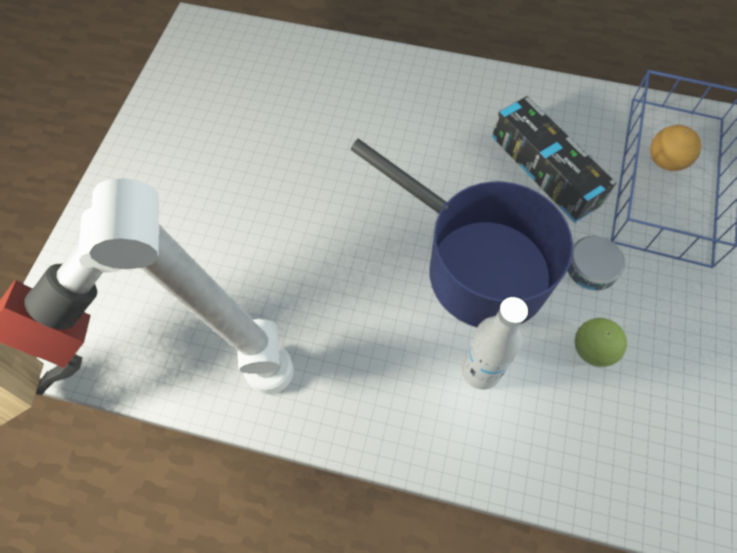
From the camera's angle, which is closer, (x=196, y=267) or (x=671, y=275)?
(x=196, y=267)

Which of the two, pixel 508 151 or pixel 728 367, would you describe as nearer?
pixel 728 367

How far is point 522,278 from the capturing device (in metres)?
0.979

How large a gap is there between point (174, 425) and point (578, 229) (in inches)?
27.85

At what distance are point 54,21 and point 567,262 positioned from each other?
2.032 metres

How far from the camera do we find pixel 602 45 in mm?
2055

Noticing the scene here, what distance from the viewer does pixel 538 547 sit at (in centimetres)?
137.9

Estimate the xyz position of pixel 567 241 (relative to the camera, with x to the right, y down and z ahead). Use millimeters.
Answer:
(291, -51, 897)

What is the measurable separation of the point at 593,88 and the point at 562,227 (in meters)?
0.403

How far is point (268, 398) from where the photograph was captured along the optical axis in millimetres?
899

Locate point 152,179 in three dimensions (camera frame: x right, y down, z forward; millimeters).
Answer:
(-377, -170, 1070)

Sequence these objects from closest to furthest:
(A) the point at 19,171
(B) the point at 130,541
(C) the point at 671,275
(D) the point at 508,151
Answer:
(C) the point at 671,275, (D) the point at 508,151, (B) the point at 130,541, (A) the point at 19,171

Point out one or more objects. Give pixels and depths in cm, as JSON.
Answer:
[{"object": "pot", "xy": [488, 243], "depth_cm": 100.7}, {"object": "box", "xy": [552, 158], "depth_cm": 100.2}]

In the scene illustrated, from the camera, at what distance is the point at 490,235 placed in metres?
1.014

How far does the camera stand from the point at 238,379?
91.2cm

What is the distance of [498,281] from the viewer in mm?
977

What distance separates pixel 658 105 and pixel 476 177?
38.1 centimetres

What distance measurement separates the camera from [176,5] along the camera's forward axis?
2.145 m
